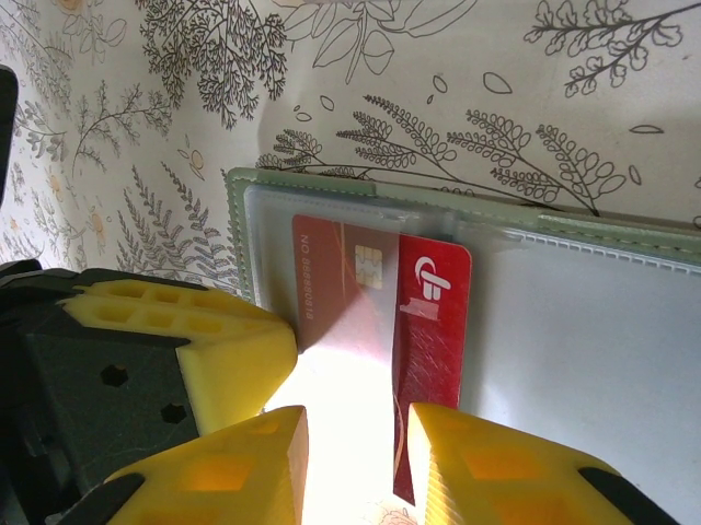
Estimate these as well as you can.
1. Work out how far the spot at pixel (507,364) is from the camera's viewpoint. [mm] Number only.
100
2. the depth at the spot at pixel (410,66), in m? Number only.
0.100
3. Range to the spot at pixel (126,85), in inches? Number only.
7.2
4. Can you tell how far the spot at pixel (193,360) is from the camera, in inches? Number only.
4.2
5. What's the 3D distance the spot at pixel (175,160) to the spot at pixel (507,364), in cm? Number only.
14.9
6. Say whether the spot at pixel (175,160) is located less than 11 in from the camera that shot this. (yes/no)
Yes
